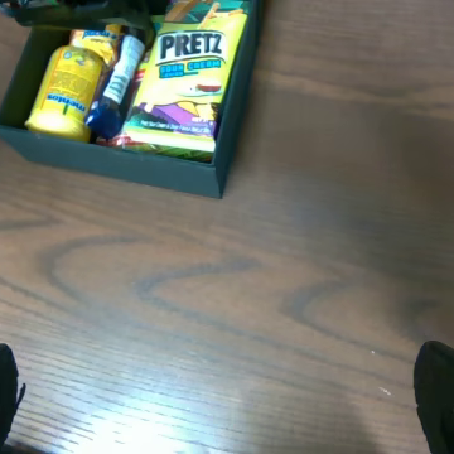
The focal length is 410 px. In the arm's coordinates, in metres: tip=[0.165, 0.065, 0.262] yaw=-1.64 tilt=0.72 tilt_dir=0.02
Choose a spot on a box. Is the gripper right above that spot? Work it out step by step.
Box: at (192, 177)
Where the gripper would land: (235, 354)
Offset right in the picture ≈ -0.034 m
Offset up in the picture ≈ 0.146 m
Picture right, in the arm's axes = (cos(yaw), sin(yaw)) = (cos(-1.64), sin(-1.64)) = (-0.069, -0.998)
Picture up, in the arm's axes = (-sin(yaw), cos(yaw)) = (0.998, -0.069)
Move = offset right × picture right + offset up × picture up = -0.034 × (-0.069, -0.998) + 0.146 × (0.998, -0.069) = (0.148, 0.024) m
New position = tip + move = (0.165, 0.065) + (0.148, 0.024) = (0.313, 0.089) m
Distance to move = √(0.148² + 0.024²) = 0.150 m
Lined up (within 0.02 m)? 0.150 ≥ 0.02, so no
